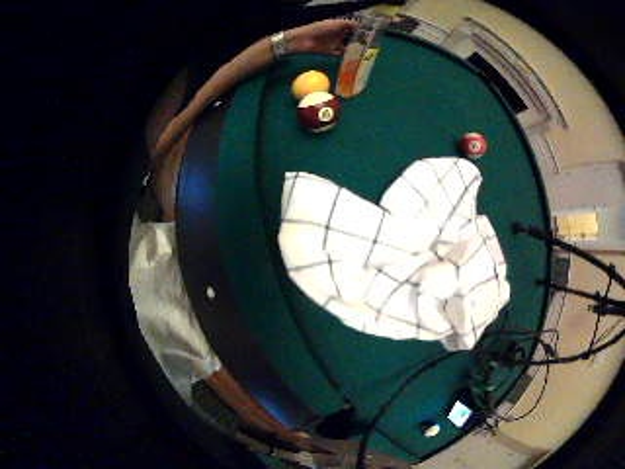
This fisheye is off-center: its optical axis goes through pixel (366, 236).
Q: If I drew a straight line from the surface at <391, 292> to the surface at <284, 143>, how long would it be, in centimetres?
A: 25.4 cm
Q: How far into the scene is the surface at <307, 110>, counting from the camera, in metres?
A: 0.149 m
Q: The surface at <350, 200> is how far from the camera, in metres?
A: 0.189 m
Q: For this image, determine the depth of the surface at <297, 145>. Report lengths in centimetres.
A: 19.1 cm
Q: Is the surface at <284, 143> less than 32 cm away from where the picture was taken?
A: Yes
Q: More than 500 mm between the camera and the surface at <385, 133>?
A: No
